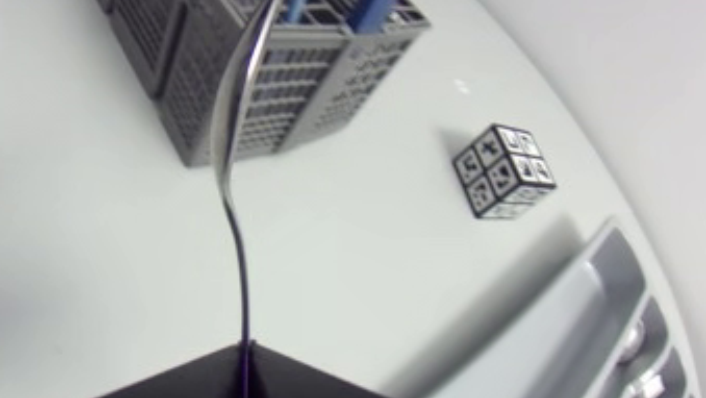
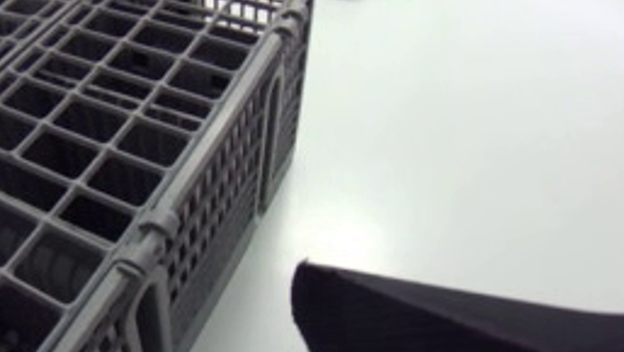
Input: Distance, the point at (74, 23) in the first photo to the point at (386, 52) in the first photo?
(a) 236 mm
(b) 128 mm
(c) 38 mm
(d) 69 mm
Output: (a) 236 mm
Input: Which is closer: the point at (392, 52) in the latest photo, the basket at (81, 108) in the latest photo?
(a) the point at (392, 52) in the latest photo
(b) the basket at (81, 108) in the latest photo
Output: (b) the basket at (81, 108) in the latest photo
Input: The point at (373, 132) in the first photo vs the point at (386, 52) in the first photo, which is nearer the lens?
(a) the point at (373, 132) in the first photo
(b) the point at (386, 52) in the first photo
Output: (b) the point at (386, 52) in the first photo
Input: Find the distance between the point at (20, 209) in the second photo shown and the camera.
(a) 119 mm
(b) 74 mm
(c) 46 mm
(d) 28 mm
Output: (a) 119 mm
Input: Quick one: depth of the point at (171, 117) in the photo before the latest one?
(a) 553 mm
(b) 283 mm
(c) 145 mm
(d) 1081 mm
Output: (b) 283 mm
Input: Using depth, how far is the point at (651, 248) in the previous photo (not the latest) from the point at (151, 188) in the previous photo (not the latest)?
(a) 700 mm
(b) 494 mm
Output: (a) 700 mm
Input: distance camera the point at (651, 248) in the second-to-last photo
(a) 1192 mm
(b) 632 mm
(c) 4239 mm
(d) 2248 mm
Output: (b) 632 mm
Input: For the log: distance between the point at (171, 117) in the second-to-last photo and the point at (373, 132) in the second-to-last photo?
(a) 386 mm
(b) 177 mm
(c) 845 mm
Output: (b) 177 mm
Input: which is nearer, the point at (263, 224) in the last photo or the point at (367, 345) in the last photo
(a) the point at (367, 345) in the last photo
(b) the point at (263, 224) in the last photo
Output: (a) the point at (367, 345) in the last photo
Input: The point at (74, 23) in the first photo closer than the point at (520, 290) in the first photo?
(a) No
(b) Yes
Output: (b) Yes
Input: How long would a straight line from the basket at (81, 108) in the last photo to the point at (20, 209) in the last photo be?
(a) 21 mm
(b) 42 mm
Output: (b) 42 mm
